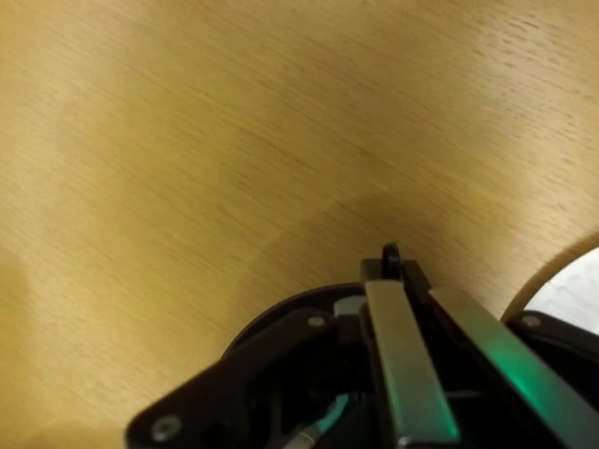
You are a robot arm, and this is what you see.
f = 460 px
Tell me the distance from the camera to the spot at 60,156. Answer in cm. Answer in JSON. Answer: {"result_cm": 32.6}
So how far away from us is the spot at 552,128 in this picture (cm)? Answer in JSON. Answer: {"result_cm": 25.2}
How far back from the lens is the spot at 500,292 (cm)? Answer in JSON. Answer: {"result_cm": 26.4}
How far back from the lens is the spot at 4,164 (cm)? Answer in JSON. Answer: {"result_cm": 33.7}
